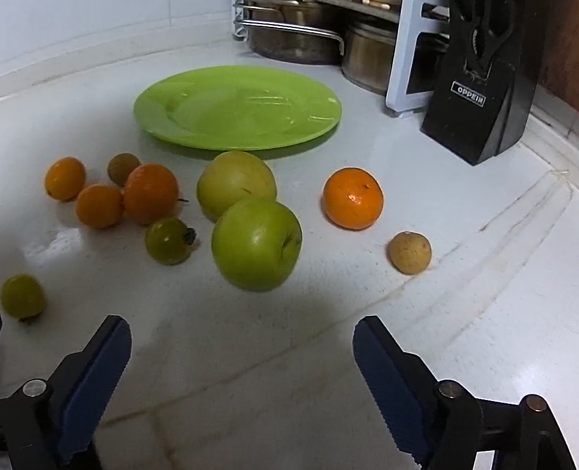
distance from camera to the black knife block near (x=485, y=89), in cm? The distance from the camera to the black knife block near (x=485, y=89) is 28.0 centimetres.
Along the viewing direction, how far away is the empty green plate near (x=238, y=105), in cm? Seen from the camera, the empty green plate near (x=238, y=105) lies at a depth of 35.1 centimetres.
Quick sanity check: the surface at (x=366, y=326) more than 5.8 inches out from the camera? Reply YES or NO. NO
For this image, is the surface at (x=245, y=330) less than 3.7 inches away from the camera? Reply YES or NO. NO
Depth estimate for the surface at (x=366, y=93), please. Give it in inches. In this image, the depth of the surface at (x=366, y=93) is roughly 17.0 inches.
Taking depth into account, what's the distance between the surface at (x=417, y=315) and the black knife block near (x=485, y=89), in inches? The segment joining the surface at (x=417, y=315) and the black knife block near (x=485, y=89) has a length of 9.7 inches.
